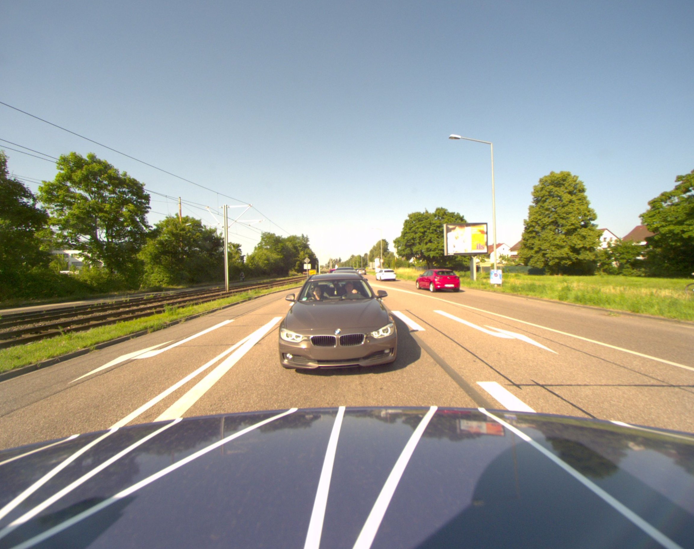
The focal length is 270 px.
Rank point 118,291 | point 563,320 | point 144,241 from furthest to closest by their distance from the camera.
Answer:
point 144,241 > point 118,291 > point 563,320

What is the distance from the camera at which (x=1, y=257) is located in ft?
51.9

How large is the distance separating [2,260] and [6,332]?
1171 cm

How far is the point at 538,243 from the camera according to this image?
38.8 meters

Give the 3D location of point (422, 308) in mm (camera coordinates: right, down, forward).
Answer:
(2992, 1371, 10962)

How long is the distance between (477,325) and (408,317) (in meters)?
2.11

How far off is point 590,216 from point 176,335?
4858cm

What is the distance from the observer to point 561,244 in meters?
36.9

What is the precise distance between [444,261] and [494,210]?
52.6 meters

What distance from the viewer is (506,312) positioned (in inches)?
400

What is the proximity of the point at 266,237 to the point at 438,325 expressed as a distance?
6883 centimetres

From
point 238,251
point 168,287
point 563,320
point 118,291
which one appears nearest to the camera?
point 563,320

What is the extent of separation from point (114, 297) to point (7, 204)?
904 cm

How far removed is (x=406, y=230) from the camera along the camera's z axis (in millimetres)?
59768

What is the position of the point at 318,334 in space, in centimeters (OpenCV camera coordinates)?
(-39, 81, 369)

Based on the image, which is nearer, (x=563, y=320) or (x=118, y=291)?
(x=563, y=320)

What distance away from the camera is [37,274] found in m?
18.4

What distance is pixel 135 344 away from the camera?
22.5 ft

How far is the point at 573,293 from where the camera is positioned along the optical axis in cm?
1316

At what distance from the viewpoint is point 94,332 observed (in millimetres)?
8711

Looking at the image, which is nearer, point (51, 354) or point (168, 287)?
point (51, 354)

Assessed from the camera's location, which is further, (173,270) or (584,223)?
(584,223)

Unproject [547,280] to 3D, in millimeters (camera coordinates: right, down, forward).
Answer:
(17842, 549, 24500)
